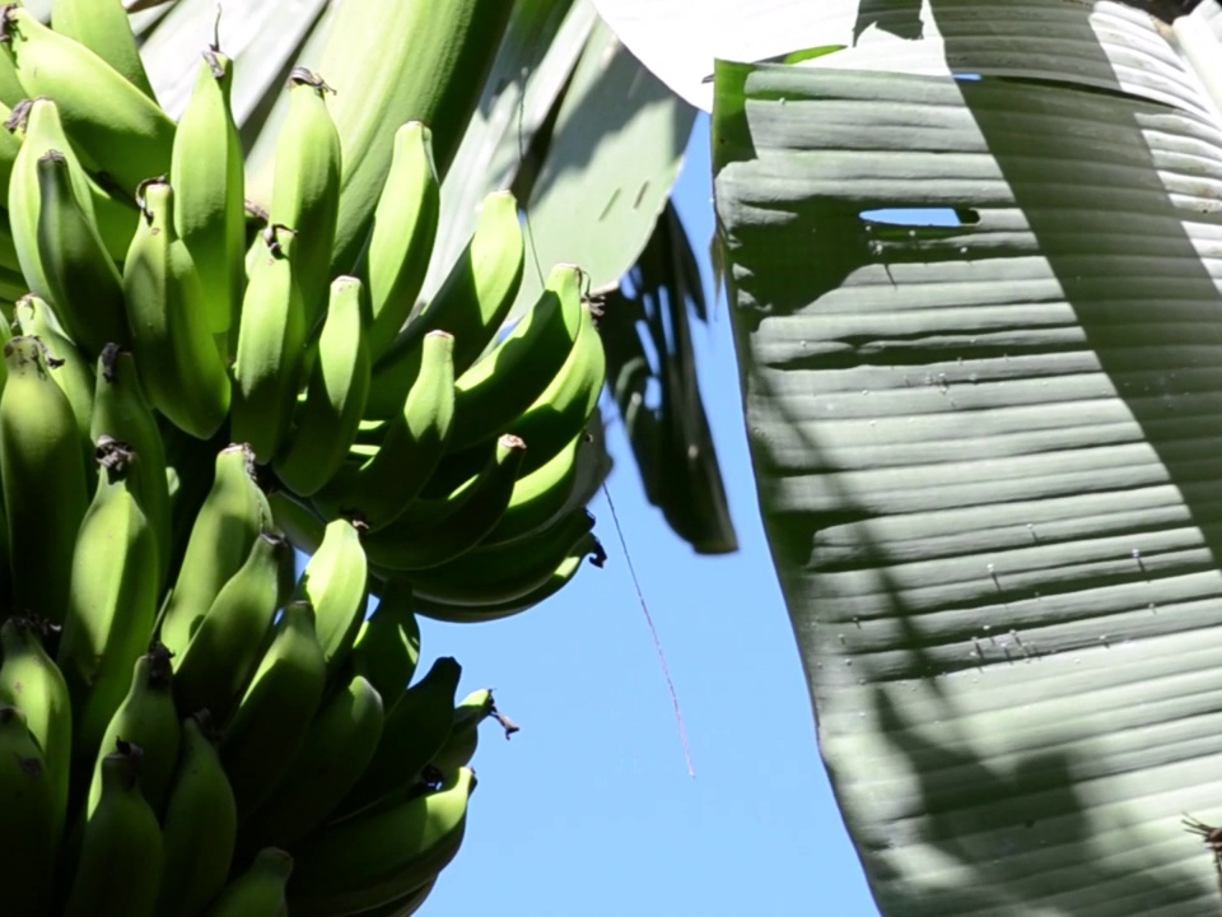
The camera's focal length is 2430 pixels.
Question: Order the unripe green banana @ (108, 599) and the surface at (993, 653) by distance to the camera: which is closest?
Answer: unripe green banana @ (108, 599)

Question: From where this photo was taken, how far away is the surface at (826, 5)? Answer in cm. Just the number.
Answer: 123

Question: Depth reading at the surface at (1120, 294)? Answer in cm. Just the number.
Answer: 125

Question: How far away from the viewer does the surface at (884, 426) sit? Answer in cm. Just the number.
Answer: 120

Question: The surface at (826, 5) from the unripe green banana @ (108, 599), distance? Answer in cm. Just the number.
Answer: 49

